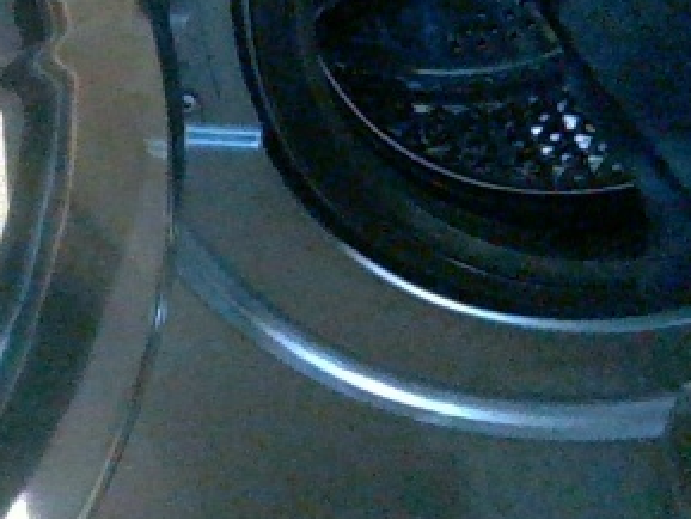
With point (170, 147) set to zero depth, point (304, 154) sits at 8 inches.
The photo places point (388, 257) at a depth of 20 inches.
Out of point (194, 49) and point (247, 376), the one further from the camera is point (247, 376).
In this image, the depth of point (245, 269) is roughly 19 inches.
